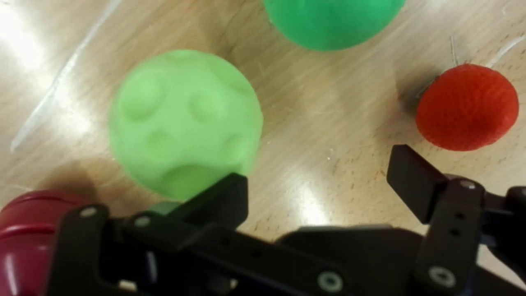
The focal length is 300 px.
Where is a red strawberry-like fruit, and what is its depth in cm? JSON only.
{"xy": [466, 107], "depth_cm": 14.2}
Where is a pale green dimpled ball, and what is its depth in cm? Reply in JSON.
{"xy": [185, 119], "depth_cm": 11.8}
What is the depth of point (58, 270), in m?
0.07
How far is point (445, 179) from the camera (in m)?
0.12
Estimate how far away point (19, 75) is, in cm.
14.9
